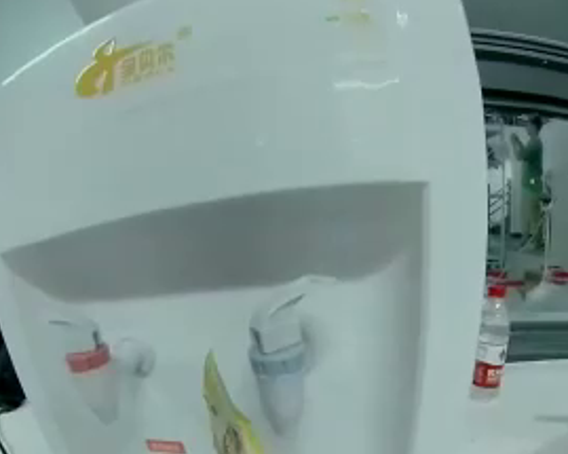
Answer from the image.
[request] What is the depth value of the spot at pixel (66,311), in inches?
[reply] Around 7.3 inches.
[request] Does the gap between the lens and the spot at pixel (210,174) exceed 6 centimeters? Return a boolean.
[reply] True
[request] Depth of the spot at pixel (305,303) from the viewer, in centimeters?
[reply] Around 17.4 centimeters.
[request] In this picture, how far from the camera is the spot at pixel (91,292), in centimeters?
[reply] Around 18.7 centimeters.
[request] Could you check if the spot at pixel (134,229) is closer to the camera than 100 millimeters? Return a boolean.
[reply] False
